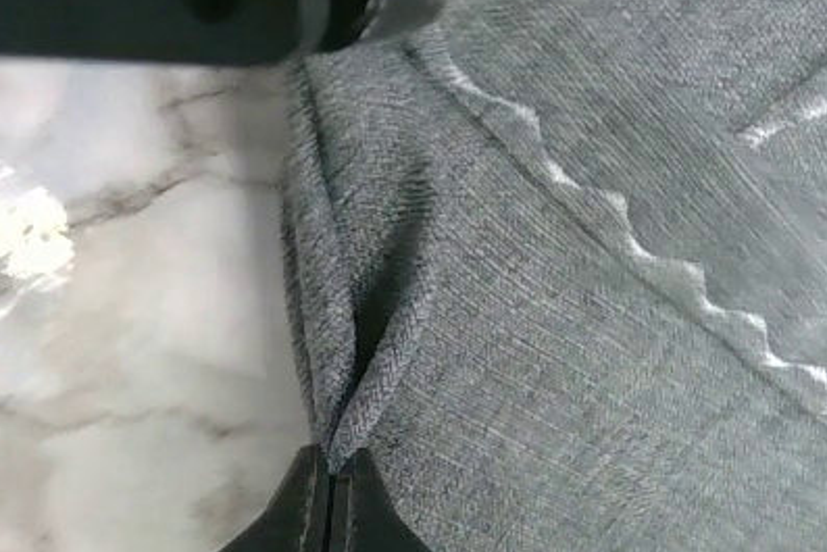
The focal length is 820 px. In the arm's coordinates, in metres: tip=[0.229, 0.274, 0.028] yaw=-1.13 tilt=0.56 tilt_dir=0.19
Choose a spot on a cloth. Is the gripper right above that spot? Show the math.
Cloth: pixel (661, 240)
Spot straight below the gripper: (330, 436)
Gap right in the picture ≈ 0.066 m
Gap up in the picture ≈ 0.036 m
Picture right, in the arm's axes = (cos(yaw), sin(yaw)) = (cos(-1.13), sin(-1.13)) = (0.427, -0.904)
Picture up, in the arm's axes = (-sin(yaw), cos(yaw)) = (0.904, 0.427)
Move = gap right * picture right + gap up * picture up = 0.066 * (0.427, -0.904) + 0.036 * (0.904, 0.427) = (0.061, -0.044) m
Goal = tip + move = (0.229, 0.274) + (0.061, -0.044) = (0.290, 0.230) m
Length of the move = sqrt(0.061^2 + (-0.044)^2) = 0.075 m
Lined up (within 0.02 m)? 0.075 >= 0.02, so no
